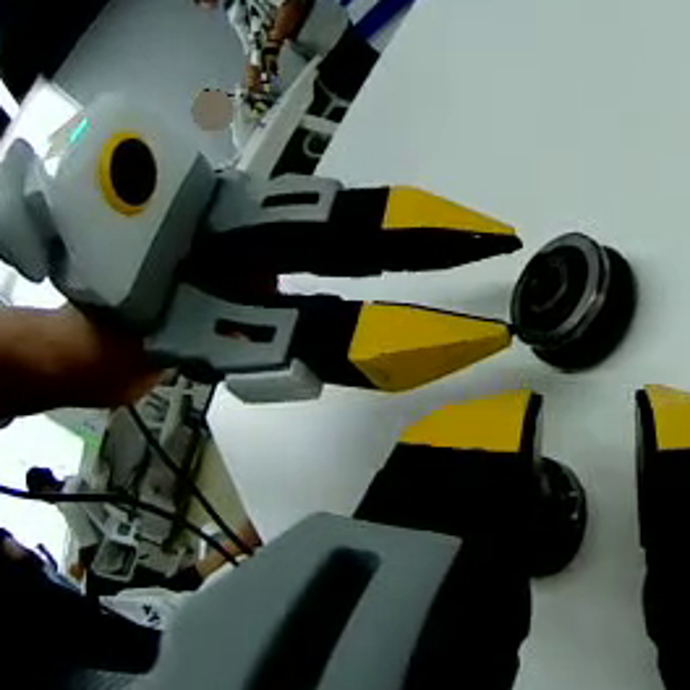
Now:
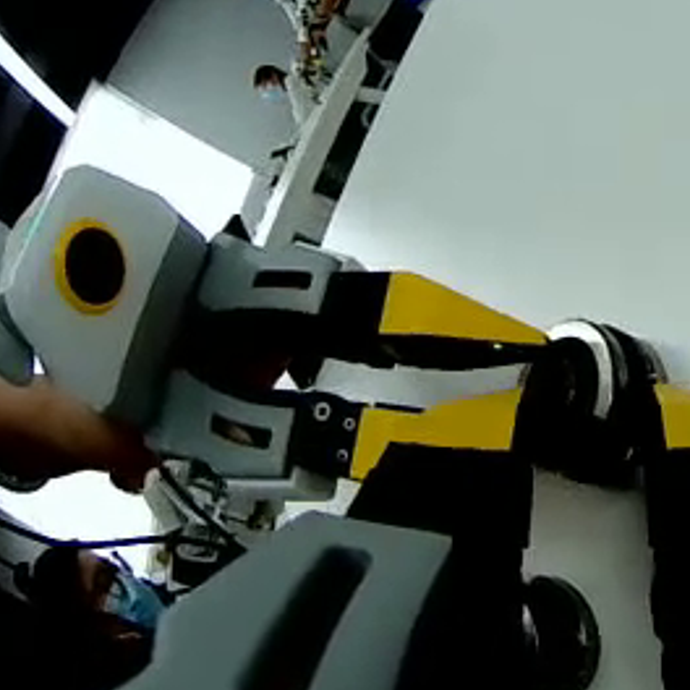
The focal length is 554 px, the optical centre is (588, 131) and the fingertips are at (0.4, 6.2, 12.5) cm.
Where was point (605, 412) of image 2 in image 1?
[587, 317]
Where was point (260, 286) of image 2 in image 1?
[269, 206]
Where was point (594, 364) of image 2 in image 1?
[589, 267]
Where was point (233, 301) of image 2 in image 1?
[243, 221]
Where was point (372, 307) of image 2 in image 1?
[375, 212]
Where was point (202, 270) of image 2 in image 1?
[213, 196]
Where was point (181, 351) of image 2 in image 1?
[188, 267]
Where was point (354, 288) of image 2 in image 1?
[356, 202]
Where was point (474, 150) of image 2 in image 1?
[456, 147]
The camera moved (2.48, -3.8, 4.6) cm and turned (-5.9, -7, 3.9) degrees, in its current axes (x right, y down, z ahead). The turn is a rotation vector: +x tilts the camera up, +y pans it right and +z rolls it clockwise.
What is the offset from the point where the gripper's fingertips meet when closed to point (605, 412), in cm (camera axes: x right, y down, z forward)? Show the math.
Same point in image 1: (587, 317)
Lens distortion: too large to triangulate
Depth by eye ~ 12.1 cm
Right of the camera ~ 0.4 cm
Down from the camera ~ 6.8 cm
Offset = (right, down, depth) - fingertips = (0.4, 6.8, 12.1) - (0.4, 6.2, 12.5) = (0.0, 0.6, -0.4) cm
Is that point where the fingertips would close? yes
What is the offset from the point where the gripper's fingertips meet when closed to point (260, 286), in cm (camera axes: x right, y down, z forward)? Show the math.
Same point in image 1: (269, 206)
Lens distortion: too large to triangulate
Depth by eye ~ 15.5 cm
Right of the camera ~ -10.9 cm
Down from the camera ~ 5.1 cm
Offset = (right, down, depth) - fingertips = (-10.9, 5.1, 15.5) - (0.4, 6.2, 12.5) = (-11.3, -1.1, 3.0) cm
Is that point where the fingertips would close? no
